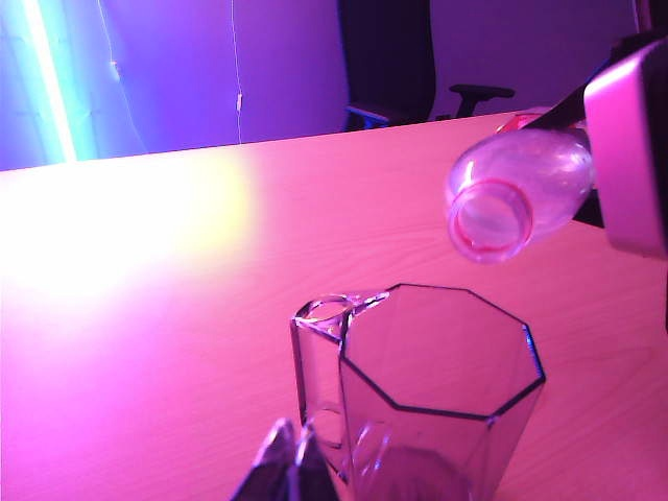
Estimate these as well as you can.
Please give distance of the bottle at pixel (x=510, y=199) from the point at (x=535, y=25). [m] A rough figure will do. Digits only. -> 2.5
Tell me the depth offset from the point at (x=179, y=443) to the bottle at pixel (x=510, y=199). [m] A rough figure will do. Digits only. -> -0.1
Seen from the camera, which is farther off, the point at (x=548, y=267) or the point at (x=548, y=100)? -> point at (x=548, y=100)
